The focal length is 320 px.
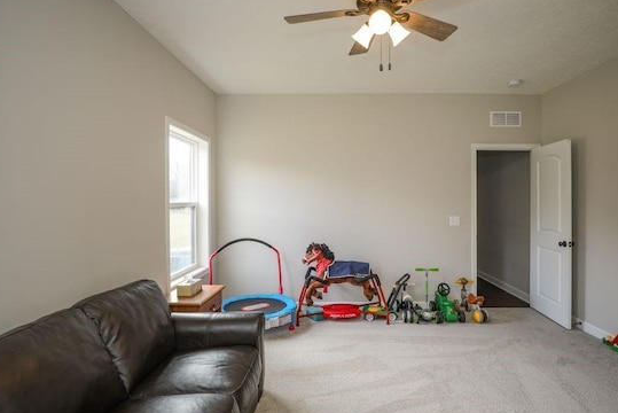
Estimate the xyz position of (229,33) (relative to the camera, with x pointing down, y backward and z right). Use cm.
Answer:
(-144, -274, -65)

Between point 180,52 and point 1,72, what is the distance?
69.5 inches

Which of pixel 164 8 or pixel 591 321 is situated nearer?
pixel 164 8

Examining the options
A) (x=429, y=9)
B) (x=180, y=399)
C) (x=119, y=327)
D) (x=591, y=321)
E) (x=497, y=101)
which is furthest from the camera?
(x=497, y=101)

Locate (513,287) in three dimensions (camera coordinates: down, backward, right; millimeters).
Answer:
(1225, -4515, 3101)

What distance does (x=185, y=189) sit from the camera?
12.7 feet

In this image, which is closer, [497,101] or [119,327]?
[119,327]

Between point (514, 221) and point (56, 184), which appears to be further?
point (514, 221)

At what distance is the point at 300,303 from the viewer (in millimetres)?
3719

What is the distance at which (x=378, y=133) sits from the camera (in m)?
4.09

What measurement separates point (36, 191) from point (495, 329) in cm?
404

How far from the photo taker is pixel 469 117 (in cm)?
400

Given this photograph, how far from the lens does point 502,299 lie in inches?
168

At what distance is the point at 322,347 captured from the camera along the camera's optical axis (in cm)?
303

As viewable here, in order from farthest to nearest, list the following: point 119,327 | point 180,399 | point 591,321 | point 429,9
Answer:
1. point 591,321
2. point 429,9
3. point 119,327
4. point 180,399

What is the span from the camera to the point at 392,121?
161 inches

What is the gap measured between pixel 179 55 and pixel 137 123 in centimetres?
102

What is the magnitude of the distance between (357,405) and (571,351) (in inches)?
86.3

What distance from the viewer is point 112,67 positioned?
2321 mm

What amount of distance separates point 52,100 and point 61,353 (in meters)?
1.32

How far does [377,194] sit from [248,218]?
5.69ft

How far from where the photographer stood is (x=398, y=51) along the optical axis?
2922 mm

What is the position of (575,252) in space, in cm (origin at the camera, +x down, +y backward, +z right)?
(52, -329, 298)
